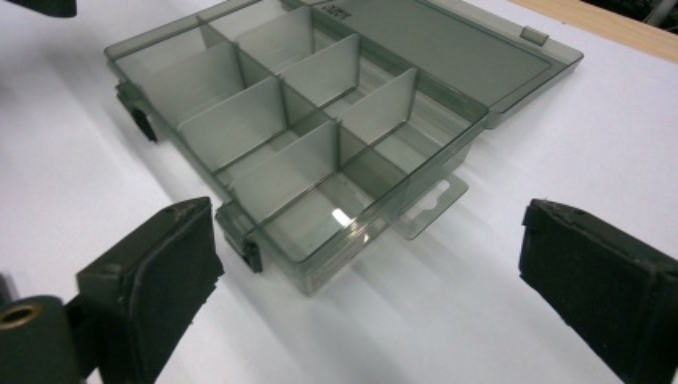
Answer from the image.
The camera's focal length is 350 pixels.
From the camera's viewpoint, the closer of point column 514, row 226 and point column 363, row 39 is point column 514, row 226.
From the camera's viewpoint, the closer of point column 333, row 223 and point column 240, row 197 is point column 240, row 197.
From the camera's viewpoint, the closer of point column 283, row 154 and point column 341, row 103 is point column 283, row 154.
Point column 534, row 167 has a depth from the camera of twenty-one centimetres.
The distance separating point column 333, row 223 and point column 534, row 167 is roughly thirteen centimetres.
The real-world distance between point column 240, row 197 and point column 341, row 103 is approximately twelve centimetres.
